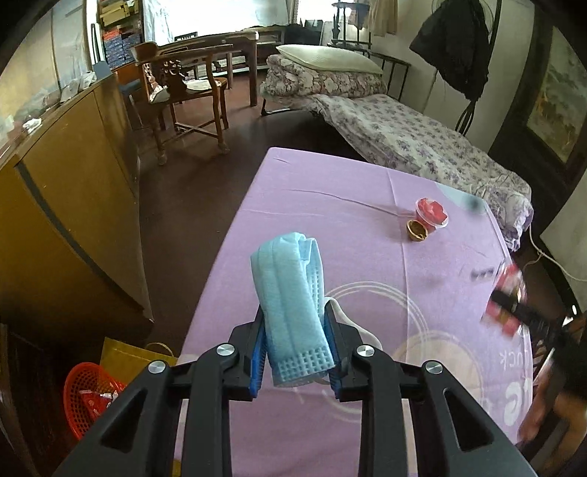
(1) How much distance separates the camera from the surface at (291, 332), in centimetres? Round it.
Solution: 8 cm
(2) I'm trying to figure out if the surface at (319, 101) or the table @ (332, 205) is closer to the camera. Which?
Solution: The table @ (332, 205)
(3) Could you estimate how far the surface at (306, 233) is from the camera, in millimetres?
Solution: 289 mm
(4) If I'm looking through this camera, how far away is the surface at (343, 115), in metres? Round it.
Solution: 0.97 m
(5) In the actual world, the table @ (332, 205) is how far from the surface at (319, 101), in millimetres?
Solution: 1021 mm
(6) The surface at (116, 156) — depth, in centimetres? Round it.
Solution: 72 cm
